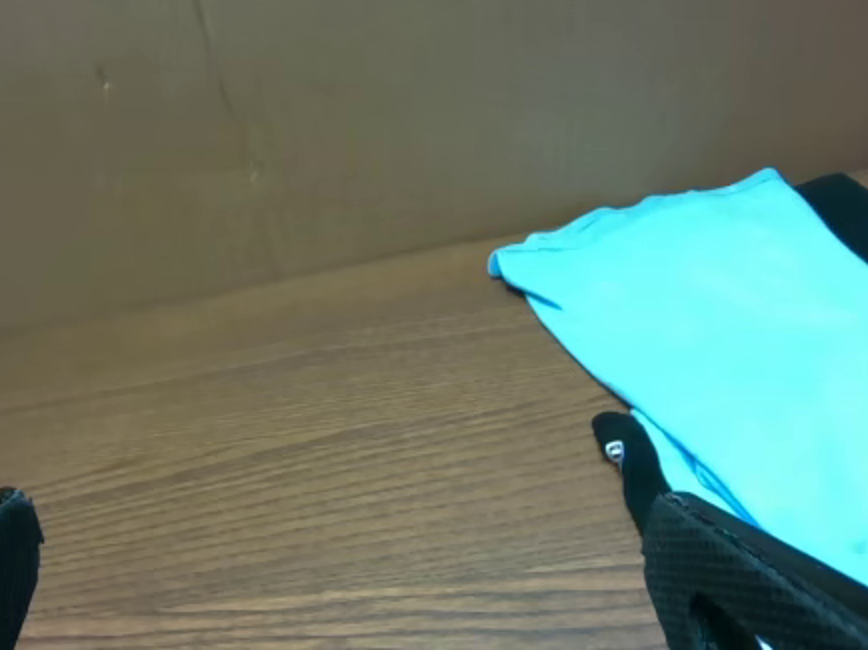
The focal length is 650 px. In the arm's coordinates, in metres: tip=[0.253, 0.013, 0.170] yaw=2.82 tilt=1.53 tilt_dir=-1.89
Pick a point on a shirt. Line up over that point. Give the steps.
Shirt: at (747, 353)
Spot straight below the gripper: below the picture
Offset right in the picture ≈ 0.201 m
Offset up in the picture ≈ 0.249 m
Picture right, in the arm's axes = (cos(yaw), sin(yaw)) = (cos(2.82), sin(2.82)) = (-0.949, 0.316)
Picture up, in the arm's axes = (-sin(yaw), cos(yaw)) = (-0.316, -0.949)
Move = offset right × picture right + offset up × picture up = 0.201 × (-0.949, 0.316) + 0.249 × (-0.316, -0.949) = (-0.269, -0.173) m
New position = tip + move = (0.253, 0.013) + (-0.269, -0.173) = (-0.016, -0.160) m
Length of the move = √((-0.269)² + (-0.173)²) = 0.320 m
Lined up already (within 0.02 m)? 0.320 ≥ 0.02, so no
